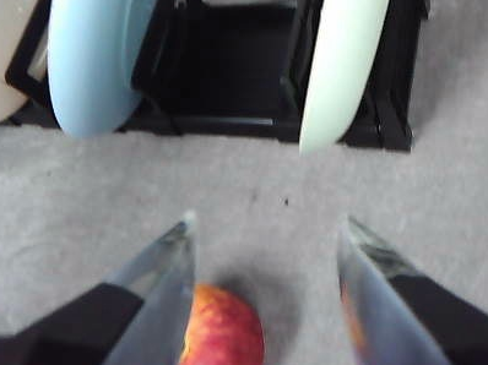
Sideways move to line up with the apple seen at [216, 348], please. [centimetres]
Around 2.7 cm left.

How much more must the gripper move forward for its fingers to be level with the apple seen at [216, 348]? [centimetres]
Approx. 11.3 cm.

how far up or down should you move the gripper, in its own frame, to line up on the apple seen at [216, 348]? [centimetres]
Go 14.2 cm down.

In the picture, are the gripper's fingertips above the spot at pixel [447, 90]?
No.

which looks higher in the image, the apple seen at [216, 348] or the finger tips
In the image, the finger tips appear higher than the apple seen at [216, 348].

